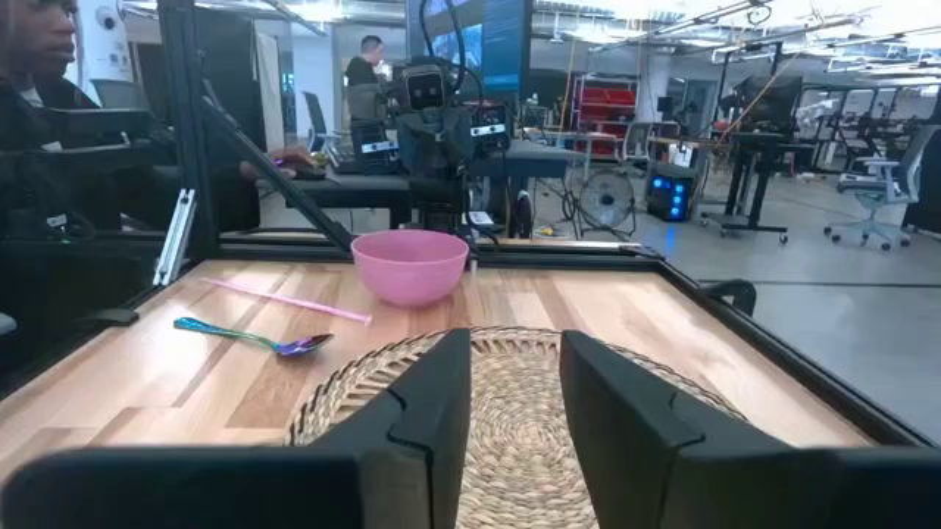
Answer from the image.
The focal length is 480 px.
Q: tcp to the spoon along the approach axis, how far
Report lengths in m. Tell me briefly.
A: 0.322 m along the approach axis.
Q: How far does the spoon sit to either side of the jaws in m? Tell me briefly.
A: Around 0.185 m left.
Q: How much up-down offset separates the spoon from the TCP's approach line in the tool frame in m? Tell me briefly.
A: You need 0.190 m down.
